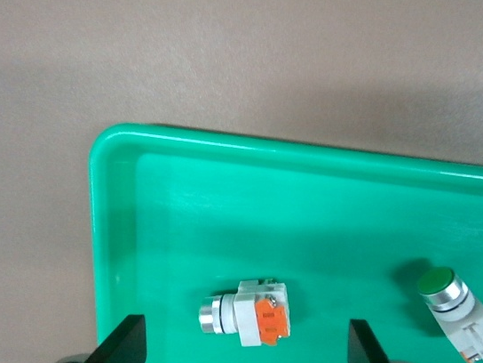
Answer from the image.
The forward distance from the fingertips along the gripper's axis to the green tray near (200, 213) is 0.08 m.
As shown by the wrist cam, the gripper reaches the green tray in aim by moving up.
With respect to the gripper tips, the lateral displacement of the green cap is 0.12 m to the right.
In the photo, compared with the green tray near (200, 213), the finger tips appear lower.
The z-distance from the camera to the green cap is 0.22 m.
